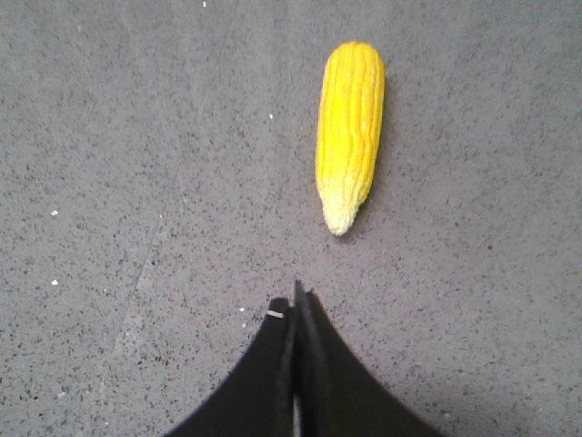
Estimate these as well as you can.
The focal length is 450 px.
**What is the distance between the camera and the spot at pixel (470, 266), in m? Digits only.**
0.309

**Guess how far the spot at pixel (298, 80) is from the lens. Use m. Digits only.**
0.422

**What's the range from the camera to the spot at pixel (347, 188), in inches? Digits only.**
12.0

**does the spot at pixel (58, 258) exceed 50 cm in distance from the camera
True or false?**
False.

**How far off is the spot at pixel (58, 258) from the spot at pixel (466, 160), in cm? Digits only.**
31.5

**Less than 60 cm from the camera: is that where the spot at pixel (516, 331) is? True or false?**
True.

